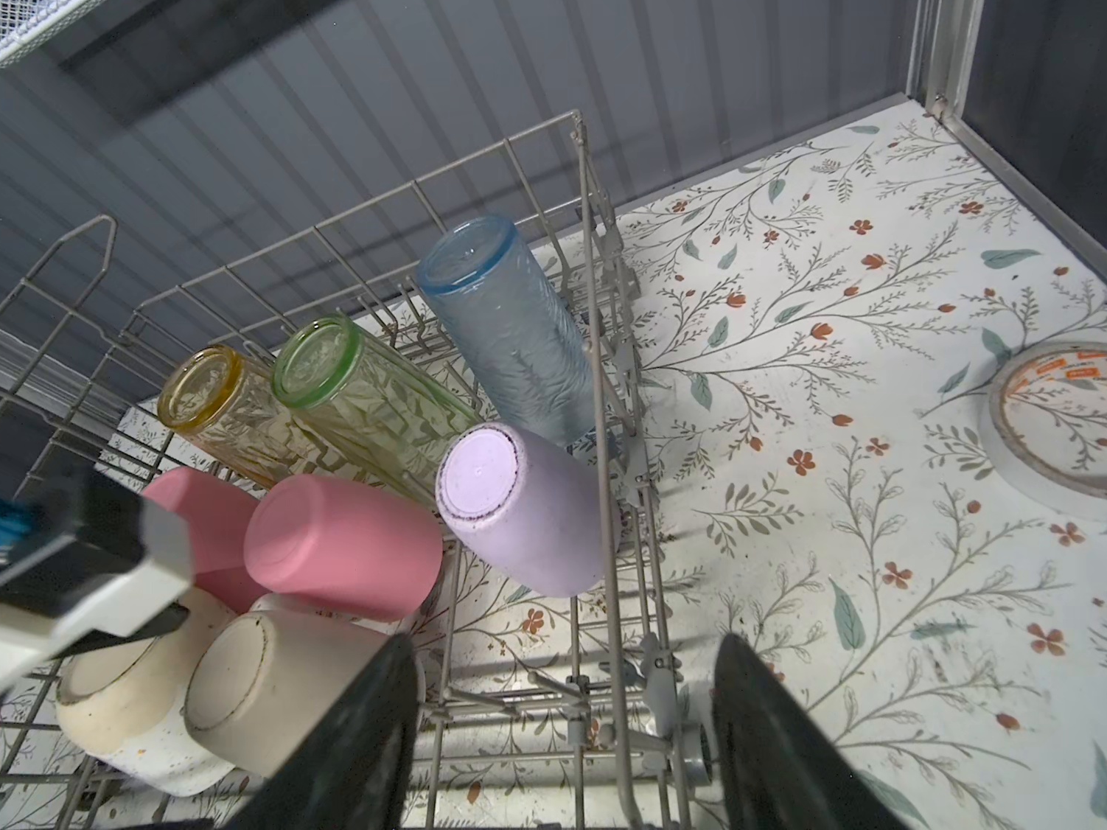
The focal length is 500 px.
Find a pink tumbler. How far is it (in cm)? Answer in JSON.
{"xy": [343, 542], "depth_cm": 28.2}
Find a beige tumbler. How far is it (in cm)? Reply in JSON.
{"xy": [284, 659], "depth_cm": 23.5}
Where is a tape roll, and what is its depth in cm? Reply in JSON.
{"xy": [1104, 432], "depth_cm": 27.5}
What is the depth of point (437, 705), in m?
0.315
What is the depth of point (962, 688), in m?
0.242
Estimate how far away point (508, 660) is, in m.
0.335
